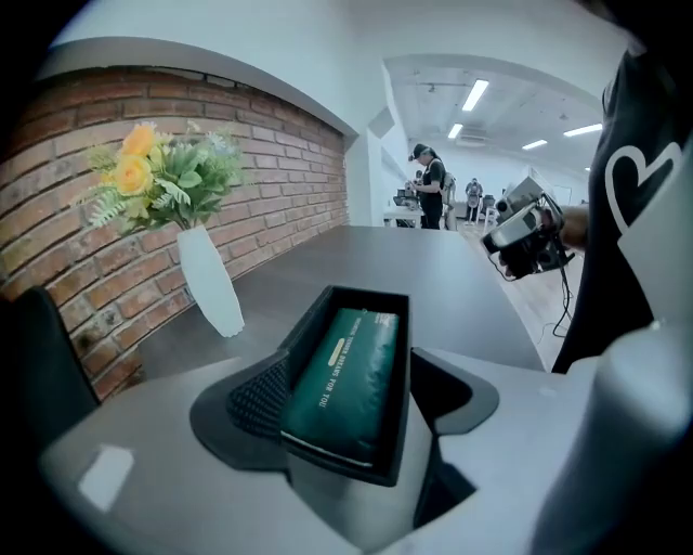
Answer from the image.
1. In three-dimensional space, how far apart are the container at <368, 295> and the point at <470, 201>, in inches?
215.3 inches
2. Is the point at <429, 141> or is the point at <261, 207> the farther one from the camera?
the point at <429, 141>
3. Where along the depth axis is the point at <312, 231>, counting from the camera, in inches?
33.6 inches
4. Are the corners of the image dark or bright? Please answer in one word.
Dark
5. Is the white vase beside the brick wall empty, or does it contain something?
Filled with flowers and foliage
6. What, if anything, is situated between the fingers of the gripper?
A black open-topped box with a dark green packet inside it is between the gripper's fingers.
7. Please report the distance between the lens and the container at <368, 295>. Report lengths in inches.
9.1 inches
